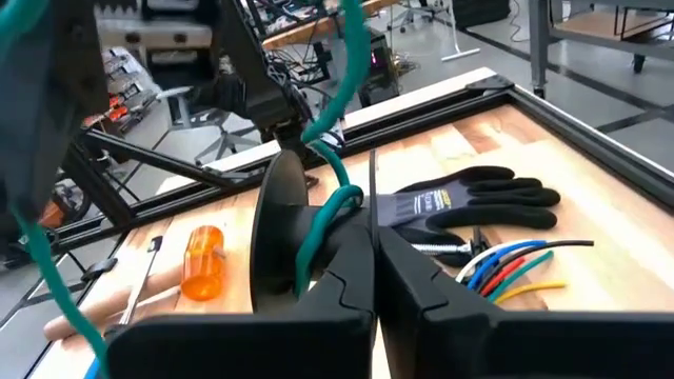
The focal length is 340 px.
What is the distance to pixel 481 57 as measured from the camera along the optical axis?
2938mm

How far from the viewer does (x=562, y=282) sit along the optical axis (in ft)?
0.95

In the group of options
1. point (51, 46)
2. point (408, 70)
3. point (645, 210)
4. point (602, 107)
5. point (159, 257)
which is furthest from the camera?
point (408, 70)

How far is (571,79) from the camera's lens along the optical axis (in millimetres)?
2144

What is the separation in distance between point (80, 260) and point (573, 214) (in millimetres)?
794

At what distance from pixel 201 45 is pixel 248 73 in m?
0.33

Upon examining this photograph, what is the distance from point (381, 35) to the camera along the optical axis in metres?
2.68

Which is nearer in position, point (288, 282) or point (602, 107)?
point (288, 282)

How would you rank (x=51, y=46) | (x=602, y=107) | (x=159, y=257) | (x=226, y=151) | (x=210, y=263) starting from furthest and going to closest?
(x=226, y=151) > (x=602, y=107) > (x=159, y=257) > (x=210, y=263) > (x=51, y=46)

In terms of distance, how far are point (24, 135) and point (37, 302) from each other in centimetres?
273.6

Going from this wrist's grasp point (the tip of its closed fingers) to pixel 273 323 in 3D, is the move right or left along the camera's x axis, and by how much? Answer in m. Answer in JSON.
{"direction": "left", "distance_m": 0.017}

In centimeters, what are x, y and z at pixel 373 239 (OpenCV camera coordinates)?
(1.0, 1.4, 9.2)

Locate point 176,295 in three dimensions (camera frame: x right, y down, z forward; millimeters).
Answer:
(-213, 145, 452)

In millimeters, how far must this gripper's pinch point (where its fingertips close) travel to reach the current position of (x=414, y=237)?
280

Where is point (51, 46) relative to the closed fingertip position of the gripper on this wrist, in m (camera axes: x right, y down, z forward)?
(-0.108, -0.067, 0.006)

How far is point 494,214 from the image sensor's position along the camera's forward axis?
361 mm

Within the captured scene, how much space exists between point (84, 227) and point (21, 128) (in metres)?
0.75

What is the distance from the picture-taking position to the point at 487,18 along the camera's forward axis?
3.55 m

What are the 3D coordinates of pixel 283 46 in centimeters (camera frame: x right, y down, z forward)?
(-30.5, -83.3, 200.4)

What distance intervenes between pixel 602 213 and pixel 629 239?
0.125 ft

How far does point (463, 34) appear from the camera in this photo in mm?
3594

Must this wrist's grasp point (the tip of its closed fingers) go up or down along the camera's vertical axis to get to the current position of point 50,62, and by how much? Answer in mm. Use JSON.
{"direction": "up", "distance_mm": 61}

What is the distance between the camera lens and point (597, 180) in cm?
36.7

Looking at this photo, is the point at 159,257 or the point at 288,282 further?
the point at 159,257

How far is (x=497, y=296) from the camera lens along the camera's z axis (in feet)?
0.96

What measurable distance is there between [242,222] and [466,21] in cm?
389.5

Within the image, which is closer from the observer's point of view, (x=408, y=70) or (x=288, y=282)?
(x=288, y=282)
